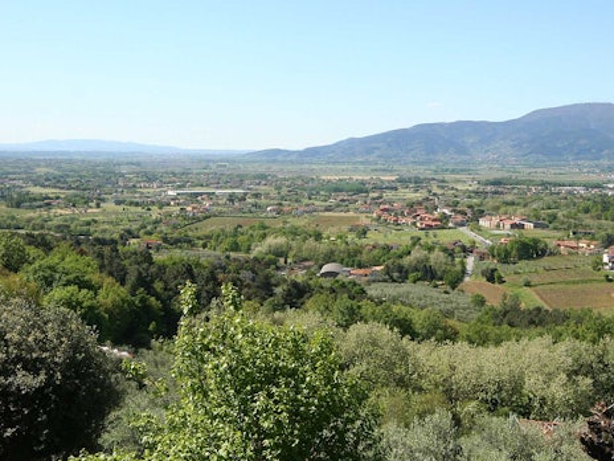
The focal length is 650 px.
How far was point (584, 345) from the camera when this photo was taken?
923 inches

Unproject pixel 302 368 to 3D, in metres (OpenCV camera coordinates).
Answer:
(-0.06, 1.68, 7.87)

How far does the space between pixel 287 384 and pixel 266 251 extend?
57.1 meters

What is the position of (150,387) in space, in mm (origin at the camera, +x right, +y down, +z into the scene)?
(-4252, 4256, 17614)

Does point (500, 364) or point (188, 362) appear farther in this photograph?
point (500, 364)

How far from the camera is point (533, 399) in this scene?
67.2 feet

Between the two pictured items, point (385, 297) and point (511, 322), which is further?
point (385, 297)

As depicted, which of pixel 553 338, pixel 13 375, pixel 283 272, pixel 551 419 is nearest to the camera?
pixel 13 375

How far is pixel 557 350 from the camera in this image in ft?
75.1

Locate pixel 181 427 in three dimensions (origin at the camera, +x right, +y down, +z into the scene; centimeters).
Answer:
(-153, 240, 794)

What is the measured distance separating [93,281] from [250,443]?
26.8 meters

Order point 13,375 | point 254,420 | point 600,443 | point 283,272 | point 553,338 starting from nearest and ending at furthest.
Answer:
point 600,443 → point 254,420 → point 13,375 → point 553,338 → point 283,272

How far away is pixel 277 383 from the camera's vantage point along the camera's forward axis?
25.9 ft

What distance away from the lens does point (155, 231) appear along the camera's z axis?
7440 cm

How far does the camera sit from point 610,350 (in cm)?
2354

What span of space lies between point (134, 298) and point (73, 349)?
20.2m

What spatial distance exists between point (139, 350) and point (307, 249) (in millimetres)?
37415

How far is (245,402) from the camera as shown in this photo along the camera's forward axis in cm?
746

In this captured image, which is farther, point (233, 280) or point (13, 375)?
point (233, 280)

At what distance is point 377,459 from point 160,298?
29009 millimetres

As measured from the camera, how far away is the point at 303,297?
40.3 meters

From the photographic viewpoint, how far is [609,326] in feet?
91.6

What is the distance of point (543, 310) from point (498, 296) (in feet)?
34.2
